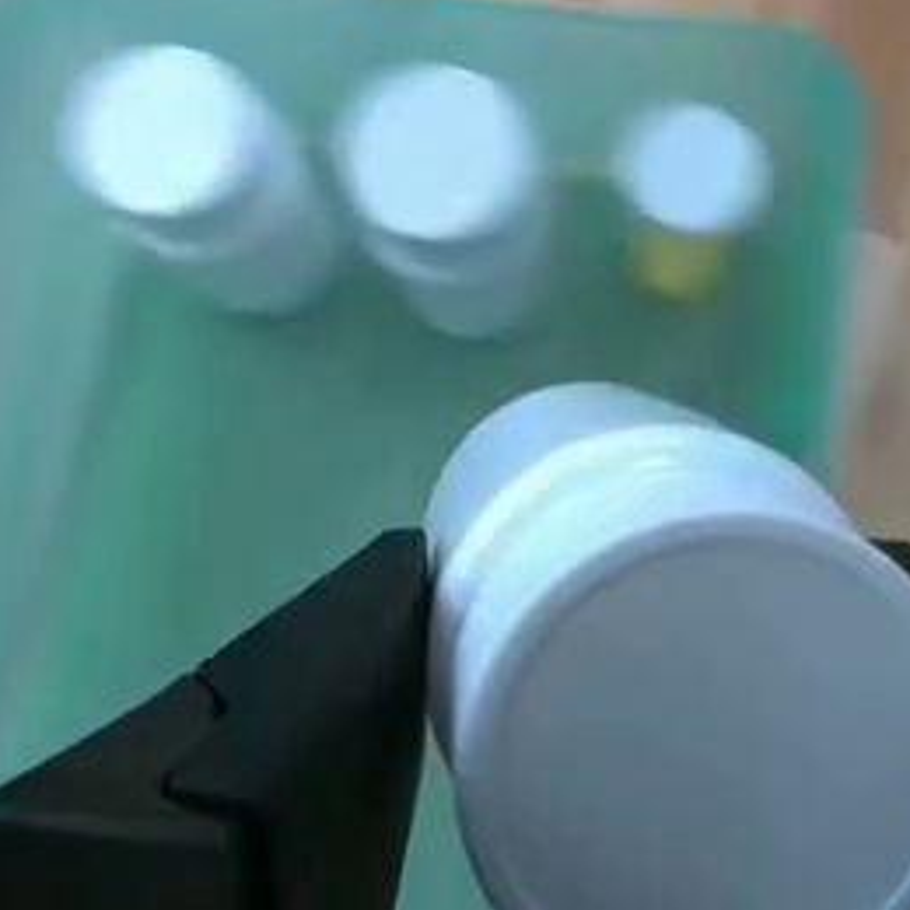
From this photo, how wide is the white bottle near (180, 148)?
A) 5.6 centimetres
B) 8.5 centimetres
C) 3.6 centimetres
C

